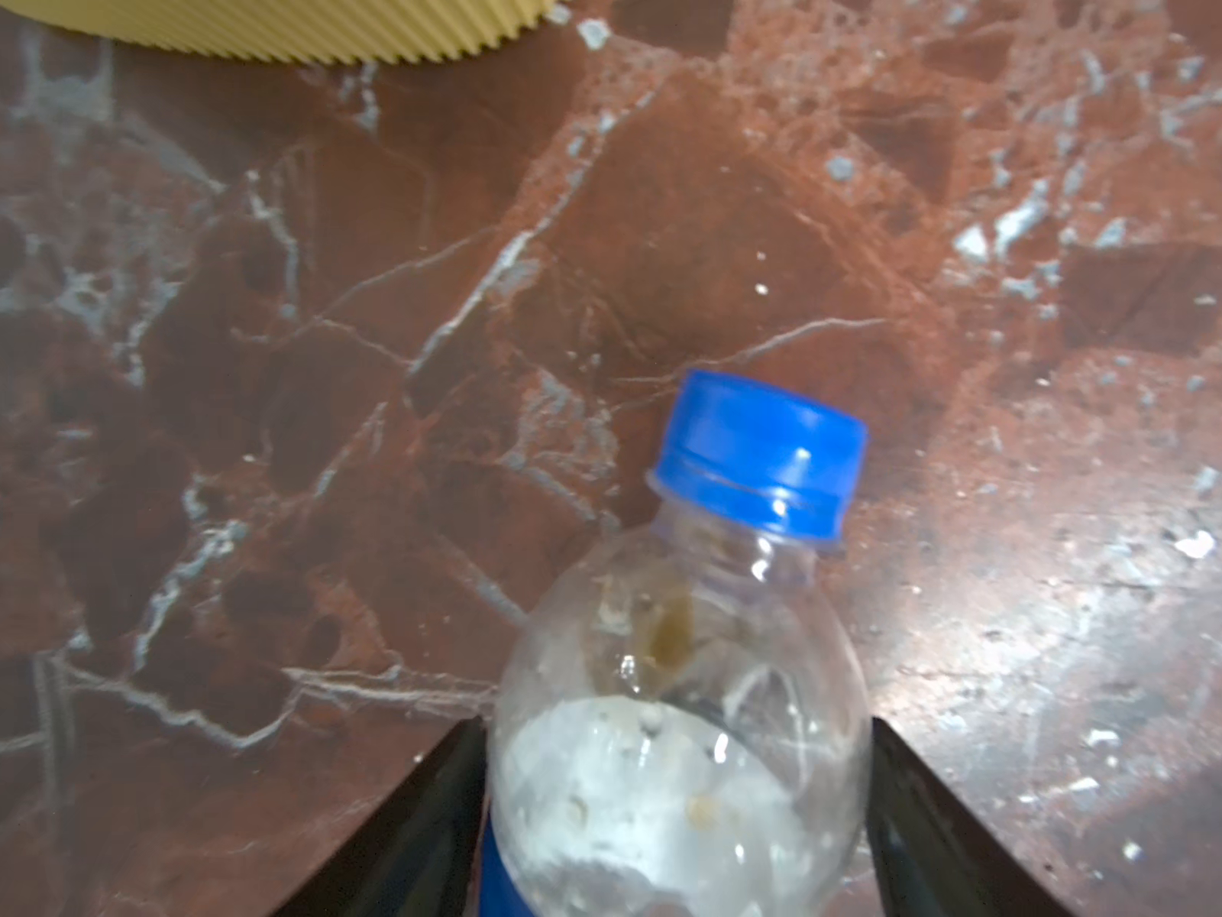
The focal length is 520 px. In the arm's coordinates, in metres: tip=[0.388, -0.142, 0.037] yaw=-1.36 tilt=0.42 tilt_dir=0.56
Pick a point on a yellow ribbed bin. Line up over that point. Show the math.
Yellow ribbed bin: pixel (269, 30)
Going straight down, the gripper lands at: (684, 677)
Gap right in the image ≈ -0.086 m
Gap up in the image ≈ 0.133 m
Image right, in the arm's axes = (cos(yaw), sin(yaw)) = (cos(-1.36), sin(-1.36)) = (0.209, -0.978)
Image up, in the arm's axes = (-sin(yaw), cos(yaw)) = (0.978, 0.209)
Move = gap right * image right + gap up * image up = -0.086 * (0.209, -0.978) + 0.133 * (0.978, 0.209) = (0.112, 0.112) m
Target = tip + move = (0.388, -0.142) + (0.112, 0.112) = (0.500, -0.030) m
Length of the move = sqrt(0.112^2 + 0.112^2) = 0.158 m
Lined up before the move (within 0.02 m)? 0.158 >= 0.02, so no
